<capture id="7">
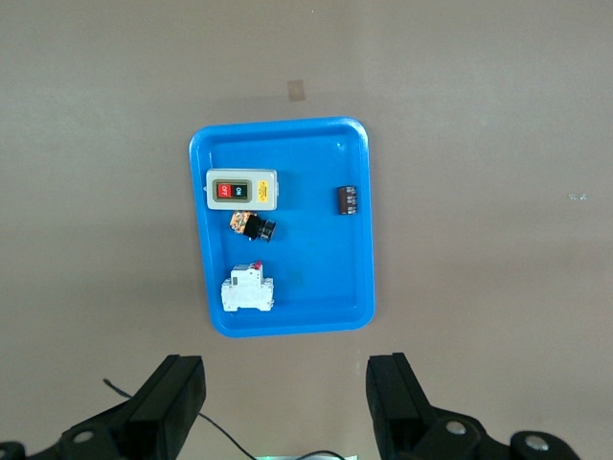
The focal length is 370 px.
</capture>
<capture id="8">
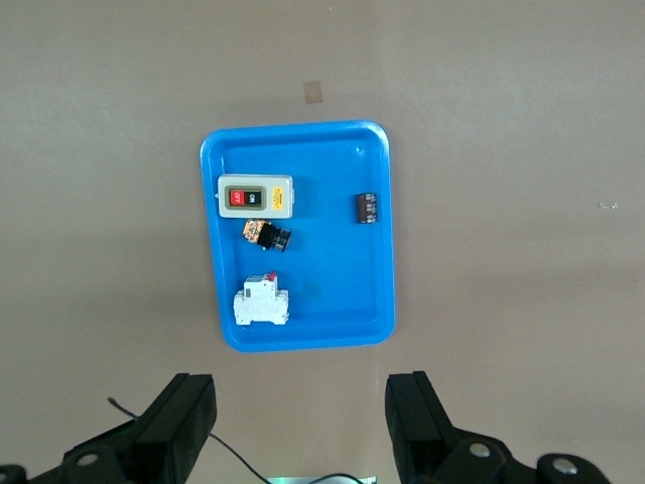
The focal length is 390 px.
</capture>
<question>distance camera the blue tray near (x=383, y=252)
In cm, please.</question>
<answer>About 57.7 cm</answer>
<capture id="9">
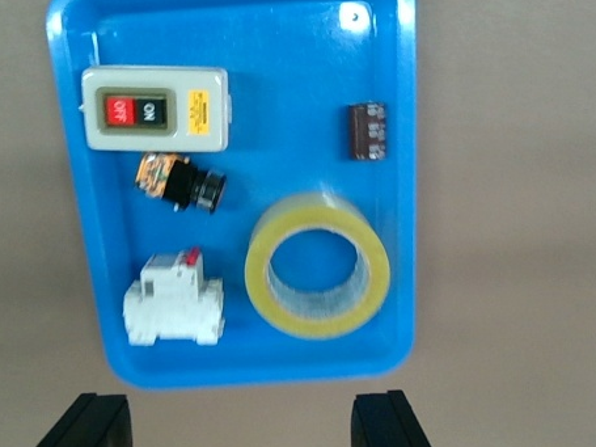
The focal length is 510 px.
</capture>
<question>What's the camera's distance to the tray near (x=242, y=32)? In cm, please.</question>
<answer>About 38.9 cm</answer>
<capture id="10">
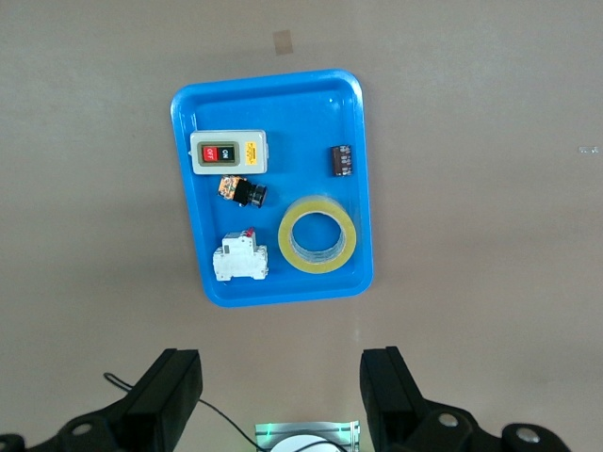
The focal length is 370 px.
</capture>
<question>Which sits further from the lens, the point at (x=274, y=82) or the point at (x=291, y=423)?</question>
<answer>The point at (x=291, y=423)</answer>
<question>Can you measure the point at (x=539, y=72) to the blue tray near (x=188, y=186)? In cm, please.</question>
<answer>About 52.7 cm</answer>
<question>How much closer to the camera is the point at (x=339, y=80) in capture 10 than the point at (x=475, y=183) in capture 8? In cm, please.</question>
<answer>8.8 cm</answer>
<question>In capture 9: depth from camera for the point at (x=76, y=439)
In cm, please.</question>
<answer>About 14.0 cm</answer>
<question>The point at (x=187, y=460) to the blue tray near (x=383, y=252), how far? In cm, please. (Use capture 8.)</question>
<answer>About 46.2 cm</answer>
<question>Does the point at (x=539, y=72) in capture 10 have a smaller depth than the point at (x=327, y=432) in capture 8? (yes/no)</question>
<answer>Yes</answer>
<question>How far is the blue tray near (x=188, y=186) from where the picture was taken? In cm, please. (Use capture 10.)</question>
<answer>About 52.5 cm</answer>
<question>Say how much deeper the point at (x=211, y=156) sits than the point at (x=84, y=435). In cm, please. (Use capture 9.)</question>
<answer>About 27.2 cm</answer>
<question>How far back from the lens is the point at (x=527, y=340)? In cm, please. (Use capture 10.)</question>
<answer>About 63.1 cm</answer>
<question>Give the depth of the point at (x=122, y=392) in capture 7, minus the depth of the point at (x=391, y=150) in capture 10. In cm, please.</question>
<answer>11.0 cm</answer>
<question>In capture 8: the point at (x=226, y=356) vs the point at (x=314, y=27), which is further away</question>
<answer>The point at (x=226, y=356)</answer>
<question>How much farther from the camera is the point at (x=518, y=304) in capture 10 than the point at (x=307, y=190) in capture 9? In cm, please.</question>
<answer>18.5 cm</answer>
